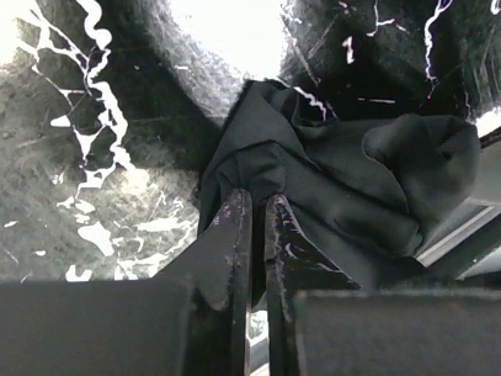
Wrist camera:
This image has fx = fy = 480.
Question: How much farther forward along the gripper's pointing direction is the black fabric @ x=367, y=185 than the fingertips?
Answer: 0.012 meters.

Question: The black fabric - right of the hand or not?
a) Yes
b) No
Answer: a) Yes

